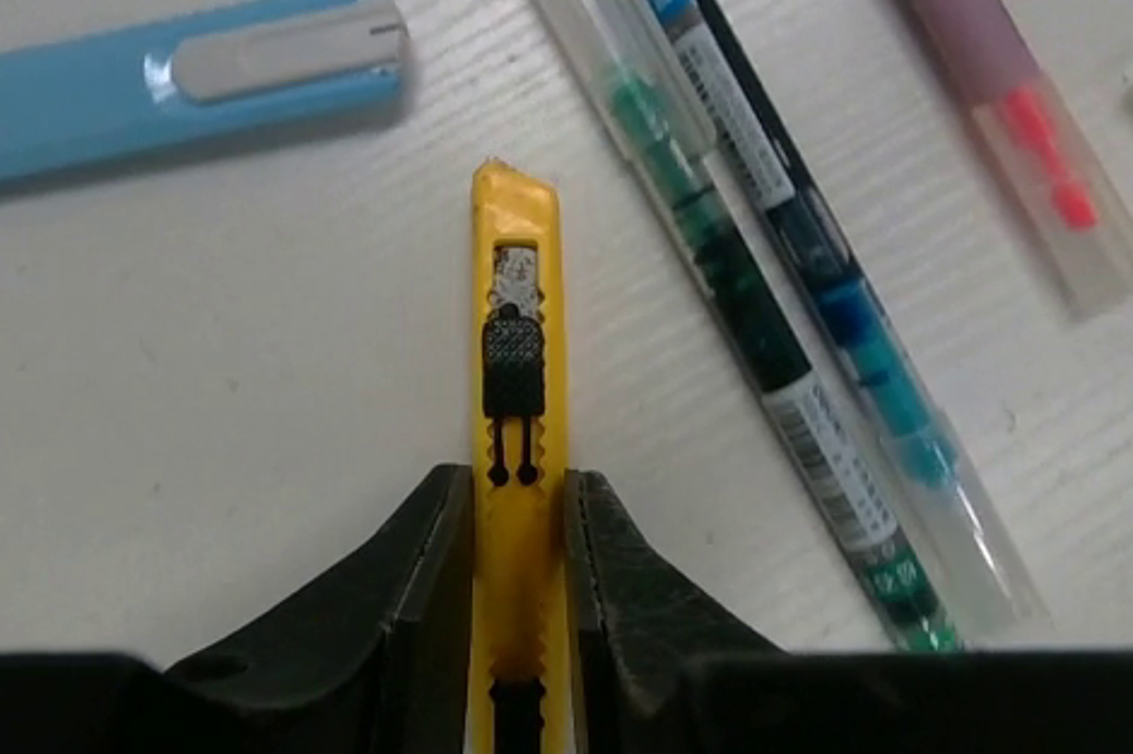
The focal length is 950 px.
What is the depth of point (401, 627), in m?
0.084
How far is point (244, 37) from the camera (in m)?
0.141
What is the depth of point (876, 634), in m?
0.162
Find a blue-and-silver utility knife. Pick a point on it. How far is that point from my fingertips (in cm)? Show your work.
Where the fingertips would meet: pixel (519, 487), depth ≈ 14.9 cm
Blue-and-silver utility knife: pixel (316, 51), depth ≈ 14.1 cm
Ahead = object depth − fingertip depth = 14.1 − 14.9 = -0.8 cm
Right of the fingertips ≈ -3.0 cm
Down from the fingertips ≈ -6.6 cm
Straight-line distance = √(ahead² + right² + down²) = √((-0.8)² + (-3.0)² + (-6.6)²) = 7.3 cm
